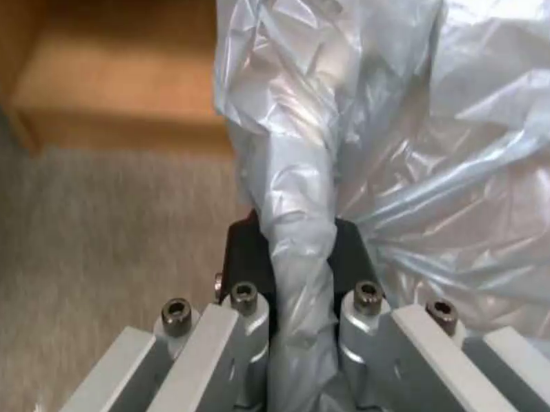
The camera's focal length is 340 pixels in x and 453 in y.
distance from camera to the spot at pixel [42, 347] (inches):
12.9
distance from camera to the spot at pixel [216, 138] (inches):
16.3
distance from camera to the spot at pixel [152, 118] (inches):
15.1
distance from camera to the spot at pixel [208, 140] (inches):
16.4
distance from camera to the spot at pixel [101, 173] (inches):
16.1
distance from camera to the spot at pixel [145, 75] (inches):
15.9
